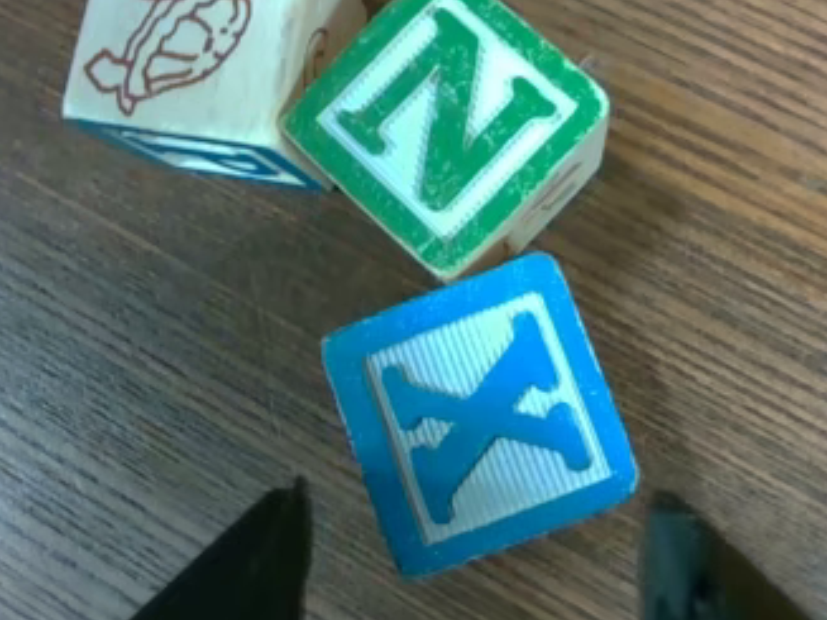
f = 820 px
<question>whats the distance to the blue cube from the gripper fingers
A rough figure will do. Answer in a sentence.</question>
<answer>The straight-line distance between the gripper tips and the blue cube is 15 millimeters.</answer>
